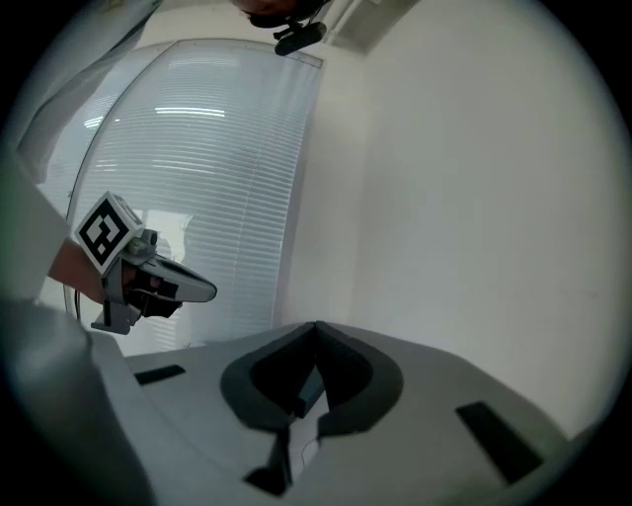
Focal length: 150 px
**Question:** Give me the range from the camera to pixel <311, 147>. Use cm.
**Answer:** 54.4 cm.

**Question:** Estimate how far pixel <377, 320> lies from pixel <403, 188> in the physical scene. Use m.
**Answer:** 0.424 m.

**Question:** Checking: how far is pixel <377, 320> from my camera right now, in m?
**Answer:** 0.435 m.

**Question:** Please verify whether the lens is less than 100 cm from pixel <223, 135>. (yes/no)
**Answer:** Yes.

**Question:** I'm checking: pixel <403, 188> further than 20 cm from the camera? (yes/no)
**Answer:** Yes.

